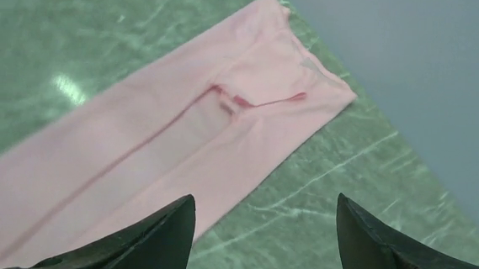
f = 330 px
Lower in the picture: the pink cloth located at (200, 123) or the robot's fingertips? The robot's fingertips are lower in the picture.
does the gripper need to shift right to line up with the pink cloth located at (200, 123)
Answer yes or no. no
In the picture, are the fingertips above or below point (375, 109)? In the picture, the fingertips are below point (375, 109).
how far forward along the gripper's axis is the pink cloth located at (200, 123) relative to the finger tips About 29.4 cm along the axis.
